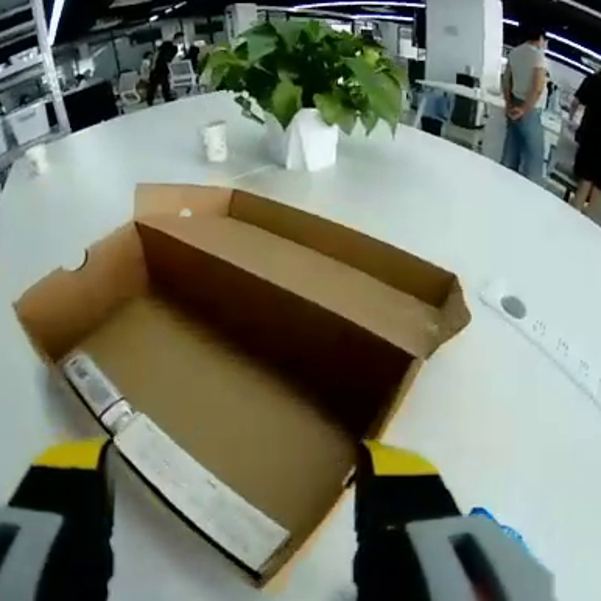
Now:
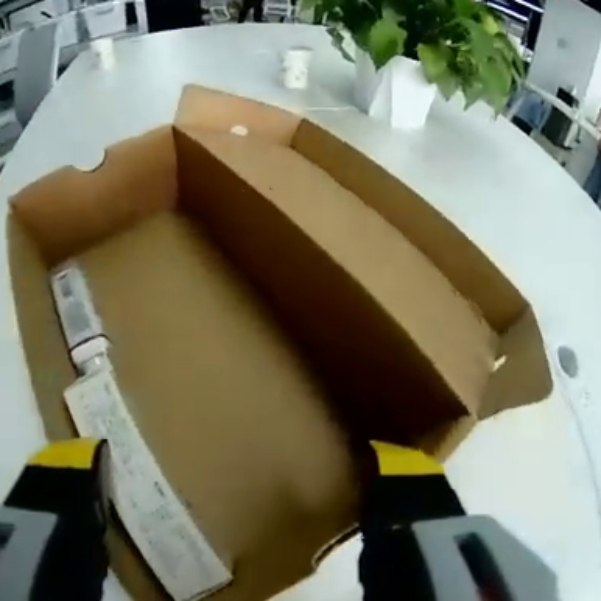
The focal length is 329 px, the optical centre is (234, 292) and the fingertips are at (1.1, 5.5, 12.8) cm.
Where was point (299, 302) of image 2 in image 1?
[273, 333]
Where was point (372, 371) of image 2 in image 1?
[342, 363]
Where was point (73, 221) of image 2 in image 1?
[70, 316]
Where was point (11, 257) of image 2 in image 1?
[35, 352]
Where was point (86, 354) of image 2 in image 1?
[114, 416]
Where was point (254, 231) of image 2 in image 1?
[223, 289]
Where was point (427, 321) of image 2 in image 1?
[372, 313]
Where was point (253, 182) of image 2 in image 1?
[211, 251]
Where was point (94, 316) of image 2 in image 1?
[111, 386]
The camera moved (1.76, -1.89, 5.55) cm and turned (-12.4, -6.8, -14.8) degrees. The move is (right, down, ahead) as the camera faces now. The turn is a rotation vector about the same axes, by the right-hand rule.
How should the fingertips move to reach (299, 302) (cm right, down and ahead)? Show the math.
Same point in image 1: (273, 333)
Lens distortion: small
With the camera's turn undone = (273, 333) rotated by (12.4, 6.8, 14.8) degrees = (310, 276)
Parallax in y = 276 - 302 = -26 px
Pixels from centre = 276 - 292 = -16 px
Depth = (focal length * move down - pixels from centre * move ahead) / parallax = (329 * (-1.89) - (-16) * 5.55) / (-26) = (-621.81 - (-88.8)) / (-26) = -533.01 / (-26) = 20.5 cm
Right of the camera = (x - centre x) * depth / focal length = (299 - 234) * 20.5 / 329 = 4.1 cm
Down from the camera = (y - centre y) * depth / focal length = (302 - 292) * 20.5 / 329 = 0.6 cm
From the fingertips = (right, down, depth) - fingertips = (4.1, 0.6, 20.5) - (1.1, 5.5, 12.8) = (3.0, -4.9, 7.7) cm
Would the fingertips close on that exact spot? no
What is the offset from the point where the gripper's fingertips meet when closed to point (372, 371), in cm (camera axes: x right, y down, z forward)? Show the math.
Same point in image 1: (342, 363)
Lens distortion: large, but it mostly cancels out here
With the camera's turn undone = (342, 363) rotated by (12.4, 6.8, 14.8) degrees = (369, 323)
Parallax in y = 323 - 371 = -48 px
Pixels from centre = 323 - 292 = 31 px
Depth = (focal length * move down - pixels from centre * move ahead) / parallax = (329 * (-1.89) - 31 * 5.55) / (-48) = (-621.81 - 172.05) / (-48) = -793.86 / (-48) = 16.5 cm
Right of the camera ≈ 7.6 cm
Down from the camera ≈ 4.3 cm
From the fingertips = (right, down, depth) - fingertips = (7.6, 4.3, 16.5) - (1.1, 5.5, 12.8) = (6.5, -1.2, 3.7) cm
Would the fingertips close on that exact spot? no
